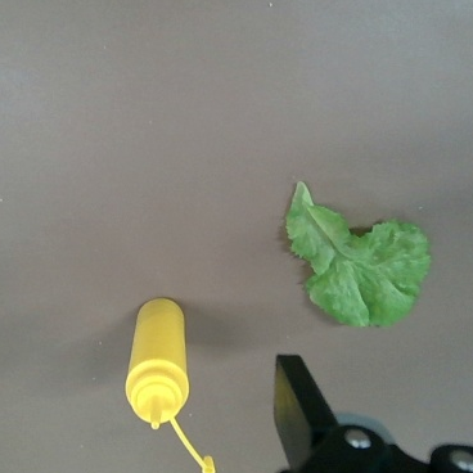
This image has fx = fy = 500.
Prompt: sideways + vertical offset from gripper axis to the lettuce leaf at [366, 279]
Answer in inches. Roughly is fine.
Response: Move the gripper 8 inches to the right and 3 inches down.

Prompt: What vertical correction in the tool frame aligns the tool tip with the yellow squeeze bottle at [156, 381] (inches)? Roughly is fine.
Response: Shift 4 inches down.

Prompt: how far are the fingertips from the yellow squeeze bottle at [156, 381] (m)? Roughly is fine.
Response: About 0.21 meters.

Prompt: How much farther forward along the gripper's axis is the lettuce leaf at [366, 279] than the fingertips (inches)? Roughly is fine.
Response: The lettuce leaf at [366, 279] is 12 inches ahead.

